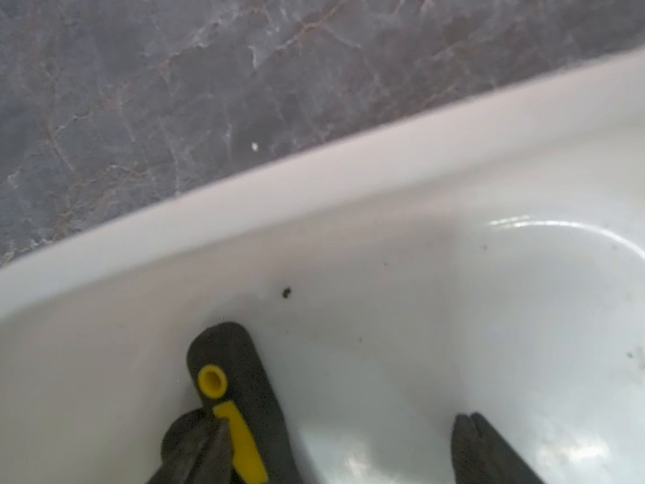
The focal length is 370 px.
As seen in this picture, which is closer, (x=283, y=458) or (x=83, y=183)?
(x=283, y=458)

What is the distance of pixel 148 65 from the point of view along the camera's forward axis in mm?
113

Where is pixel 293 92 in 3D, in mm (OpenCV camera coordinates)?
(-8, -39, 103)

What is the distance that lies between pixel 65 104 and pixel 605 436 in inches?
6.90

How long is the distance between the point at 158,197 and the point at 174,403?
2.22 inches

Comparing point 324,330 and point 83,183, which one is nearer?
point 324,330

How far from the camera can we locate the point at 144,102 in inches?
4.52

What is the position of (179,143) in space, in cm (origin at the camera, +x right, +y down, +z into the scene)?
(-4.3, -2.8, 11.3)

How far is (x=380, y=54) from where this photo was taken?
0.10 metres

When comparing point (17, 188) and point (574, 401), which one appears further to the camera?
point (17, 188)

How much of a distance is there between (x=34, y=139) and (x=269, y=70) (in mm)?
84

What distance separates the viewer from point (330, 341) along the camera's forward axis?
0.329ft

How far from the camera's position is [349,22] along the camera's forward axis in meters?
0.10

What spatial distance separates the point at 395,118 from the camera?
97 mm

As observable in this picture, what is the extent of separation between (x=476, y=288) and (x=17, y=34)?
0.16 m

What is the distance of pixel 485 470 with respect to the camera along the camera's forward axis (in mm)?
76

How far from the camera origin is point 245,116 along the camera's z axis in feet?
0.35

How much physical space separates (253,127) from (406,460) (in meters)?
0.09

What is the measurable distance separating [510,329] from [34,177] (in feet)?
0.50

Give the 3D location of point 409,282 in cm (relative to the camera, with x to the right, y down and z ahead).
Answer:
(2.2, 0.9, 9.4)

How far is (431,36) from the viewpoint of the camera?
3.63 inches
